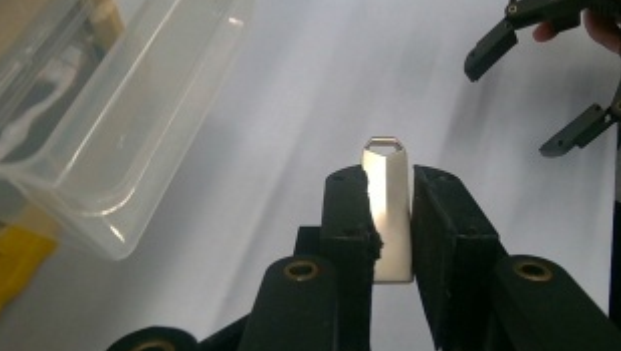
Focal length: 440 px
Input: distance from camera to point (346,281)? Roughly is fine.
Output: about 0.08 meters
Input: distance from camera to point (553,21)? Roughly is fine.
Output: about 0.27 meters
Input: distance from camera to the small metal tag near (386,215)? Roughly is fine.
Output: about 0.10 meters
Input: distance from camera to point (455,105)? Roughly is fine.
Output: about 0.34 meters
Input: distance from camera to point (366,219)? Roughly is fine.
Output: about 0.08 meters
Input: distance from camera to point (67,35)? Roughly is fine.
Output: about 0.20 meters
